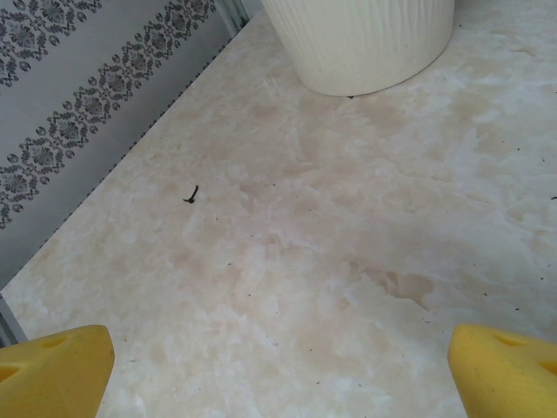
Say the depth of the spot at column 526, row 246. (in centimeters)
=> 27.2
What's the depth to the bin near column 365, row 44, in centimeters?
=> 38.3
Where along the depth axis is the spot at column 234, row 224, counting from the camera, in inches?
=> 16.0
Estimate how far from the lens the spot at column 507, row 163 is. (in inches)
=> 12.5
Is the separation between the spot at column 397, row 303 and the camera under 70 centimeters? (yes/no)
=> Yes.
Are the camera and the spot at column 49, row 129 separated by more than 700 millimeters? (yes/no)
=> No.
